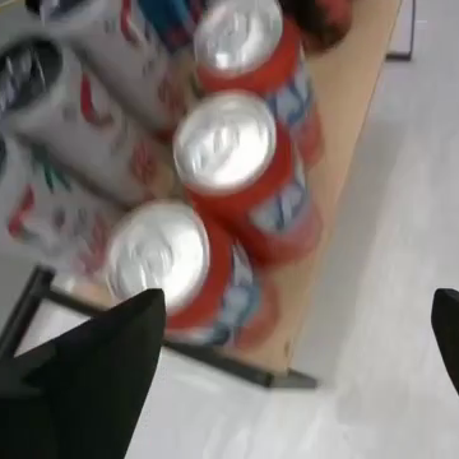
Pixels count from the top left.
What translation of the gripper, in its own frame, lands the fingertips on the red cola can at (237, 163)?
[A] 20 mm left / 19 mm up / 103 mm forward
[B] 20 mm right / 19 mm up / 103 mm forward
A
